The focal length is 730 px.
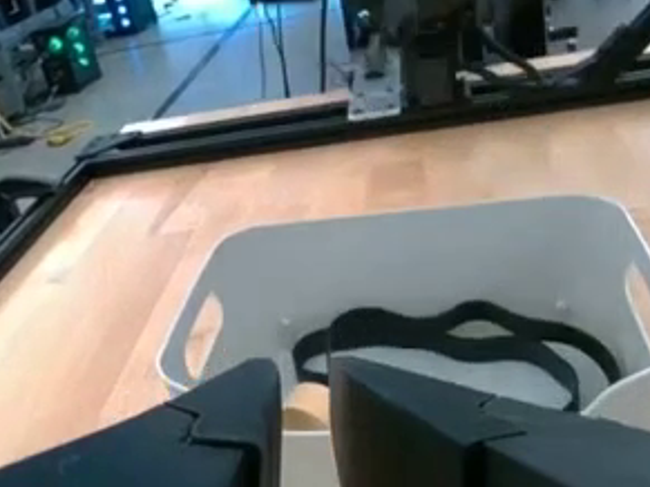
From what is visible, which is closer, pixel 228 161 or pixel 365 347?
pixel 365 347

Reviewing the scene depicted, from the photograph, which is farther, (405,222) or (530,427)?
(405,222)

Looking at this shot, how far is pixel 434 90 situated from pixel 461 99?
0.026 metres

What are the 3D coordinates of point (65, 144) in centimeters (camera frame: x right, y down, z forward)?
(-133.1, -51.1, 358.6)

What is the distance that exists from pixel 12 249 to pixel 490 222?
42.3 centimetres

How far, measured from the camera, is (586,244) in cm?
35.8

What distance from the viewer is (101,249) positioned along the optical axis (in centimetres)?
59.3

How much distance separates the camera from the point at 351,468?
0.096 meters

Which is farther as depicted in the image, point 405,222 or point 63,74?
point 63,74

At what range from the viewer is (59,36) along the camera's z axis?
14.142 ft

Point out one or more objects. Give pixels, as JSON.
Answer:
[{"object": "black rubber band", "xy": [459, 333]}]

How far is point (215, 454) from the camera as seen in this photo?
6.2 cm

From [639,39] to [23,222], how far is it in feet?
1.855

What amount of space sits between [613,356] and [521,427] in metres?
0.296

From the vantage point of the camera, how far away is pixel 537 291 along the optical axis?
0.380 metres

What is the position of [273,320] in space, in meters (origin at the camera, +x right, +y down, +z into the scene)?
(-0.029, 0.043, 0.400)

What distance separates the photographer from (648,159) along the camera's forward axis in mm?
562

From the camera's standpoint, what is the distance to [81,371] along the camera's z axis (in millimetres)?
436
